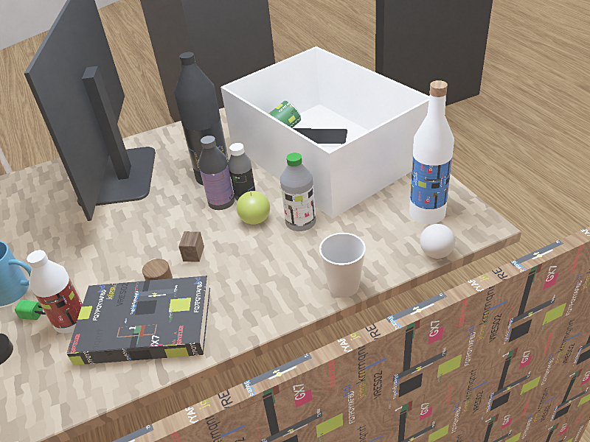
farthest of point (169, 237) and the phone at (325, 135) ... the phone at (325, 135)
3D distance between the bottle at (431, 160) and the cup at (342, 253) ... 246mm
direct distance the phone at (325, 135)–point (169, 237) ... 490mm
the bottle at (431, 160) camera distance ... 1079mm
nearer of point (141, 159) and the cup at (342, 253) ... the cup at (342, 253)
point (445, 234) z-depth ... 1065mm
